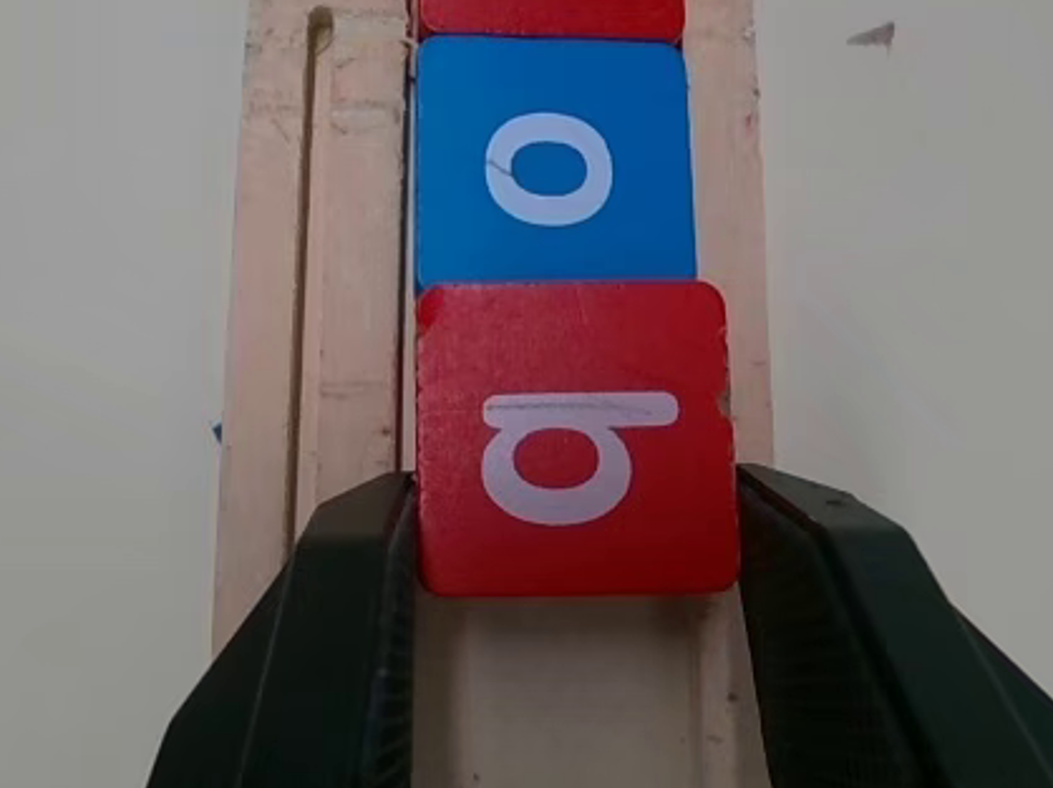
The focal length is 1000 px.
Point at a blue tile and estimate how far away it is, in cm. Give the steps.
Location: (552, 144)
Edges: (416, 164), (688, 164)
Size in pixels = 688 - 416 = 272 px
True size ~ 3.1 cm
Distance = focal length * true size / size in pixels = 1000 * 3.1 / 272 = 11.4 cm
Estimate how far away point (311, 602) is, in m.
0.07
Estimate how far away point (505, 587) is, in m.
0.09
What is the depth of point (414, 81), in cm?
11.8
